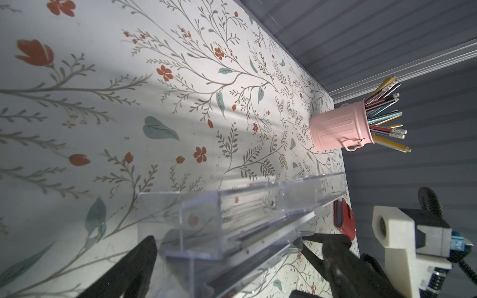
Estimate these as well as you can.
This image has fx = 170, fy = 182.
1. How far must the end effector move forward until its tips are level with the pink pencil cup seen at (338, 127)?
28.8 centimeters.
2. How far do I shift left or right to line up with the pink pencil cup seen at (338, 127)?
22.6 centimeters to the right.
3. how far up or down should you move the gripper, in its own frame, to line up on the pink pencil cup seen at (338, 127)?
3.9 centimeters down.
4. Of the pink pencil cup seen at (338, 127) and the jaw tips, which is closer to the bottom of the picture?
The jaw tips.
